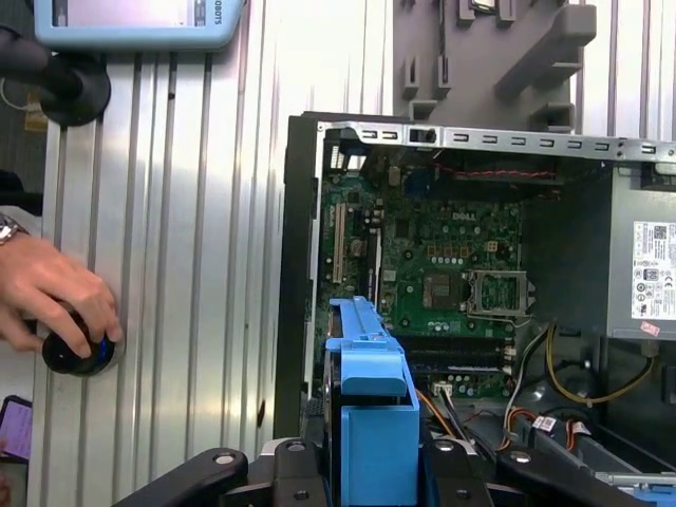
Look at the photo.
Query: How far does the black knob located at 71,356 lie from the point of view of this shot (centimeters)? Roughly is fine. Don't use digits.
Result: forty-two centimetres
Query: For pixel 411,437 and pixel 462,45, which is farther from the camera?
Result: pixel 462,45
Query: From the camera, how far is pixel 458,315 (centimeters)? Roughly is fine. Don't use digits.
Result: forty-seven centimetres
Query: pixel 348,430 further from lens than pixel 515,319
(yes/no)
Result: no
Query: I want to know how far the black knob located at 71,356 is from pixel 229,473. (in centimeters) Roughly is fine. Don't use digits.
Result: forty centimetres
Query: Pixel 515,319 from pixel 458,315, distance (centimeters)? Roughly is fine. Don't use digits.
Result: seven centimetres
